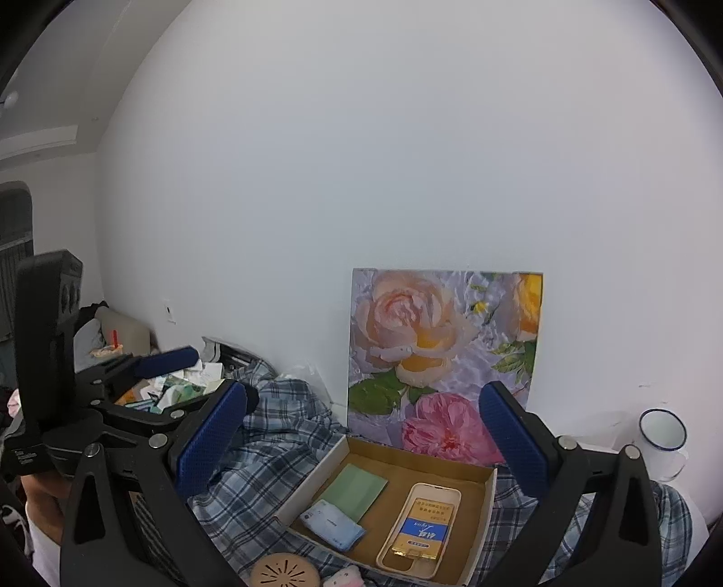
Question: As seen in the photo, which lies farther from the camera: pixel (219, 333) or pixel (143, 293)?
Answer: pixel (143, 293)

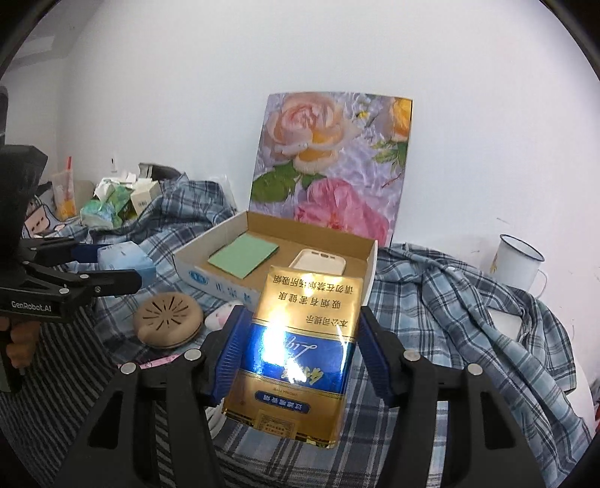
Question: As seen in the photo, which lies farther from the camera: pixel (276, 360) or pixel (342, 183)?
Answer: pixel (342, 183)

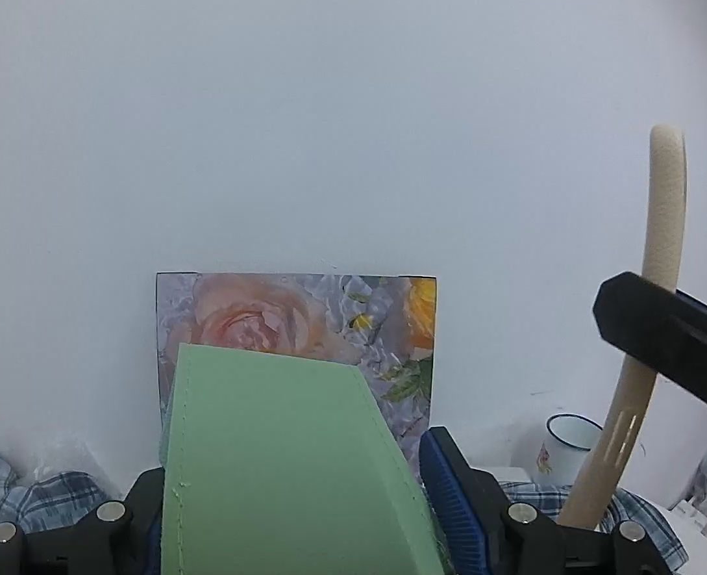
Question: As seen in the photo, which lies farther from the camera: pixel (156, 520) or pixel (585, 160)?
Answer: pixel (585, 160)

